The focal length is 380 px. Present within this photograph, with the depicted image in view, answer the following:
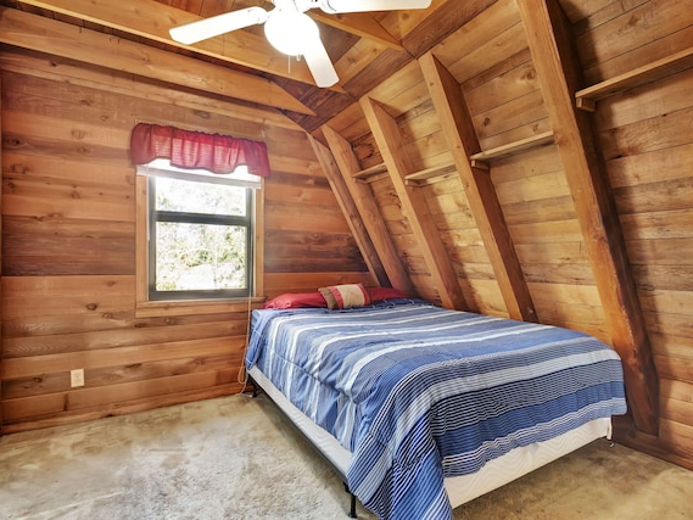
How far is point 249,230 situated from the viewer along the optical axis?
3.16 m

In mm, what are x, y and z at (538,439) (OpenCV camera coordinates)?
(817, 760, 1620)

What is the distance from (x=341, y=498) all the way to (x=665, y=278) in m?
1.92

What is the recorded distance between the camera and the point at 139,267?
8.85 ft

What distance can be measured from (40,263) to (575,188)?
3117 mm

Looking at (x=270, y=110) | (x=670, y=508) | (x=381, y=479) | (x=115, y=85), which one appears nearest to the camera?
(x=381, y=479)

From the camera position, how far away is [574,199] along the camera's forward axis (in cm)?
187

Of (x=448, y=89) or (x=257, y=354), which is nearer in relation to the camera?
(x=448, y=89)

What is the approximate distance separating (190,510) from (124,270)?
1.67 m

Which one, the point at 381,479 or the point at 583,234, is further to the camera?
the point at 583,234

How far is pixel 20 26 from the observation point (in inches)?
86.1

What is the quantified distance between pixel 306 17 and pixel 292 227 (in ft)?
6.61

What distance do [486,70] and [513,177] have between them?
0.61m

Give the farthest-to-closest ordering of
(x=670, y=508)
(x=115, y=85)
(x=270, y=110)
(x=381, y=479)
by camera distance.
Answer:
(x=270, y=110), (x=115, y=85), (x=670, y=508), (x=381, y=479)

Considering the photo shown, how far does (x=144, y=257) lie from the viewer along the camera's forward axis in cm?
271

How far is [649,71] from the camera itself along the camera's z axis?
148 centimetres

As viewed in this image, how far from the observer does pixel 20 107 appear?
2.35m

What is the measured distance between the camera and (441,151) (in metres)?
2.47

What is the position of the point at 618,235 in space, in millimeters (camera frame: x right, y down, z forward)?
(1356, -122, 1907)

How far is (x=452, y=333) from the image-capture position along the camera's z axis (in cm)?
215

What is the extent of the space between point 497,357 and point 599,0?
1515mm

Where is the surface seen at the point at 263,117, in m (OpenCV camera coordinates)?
(-0.69, -1.18, 3.15)
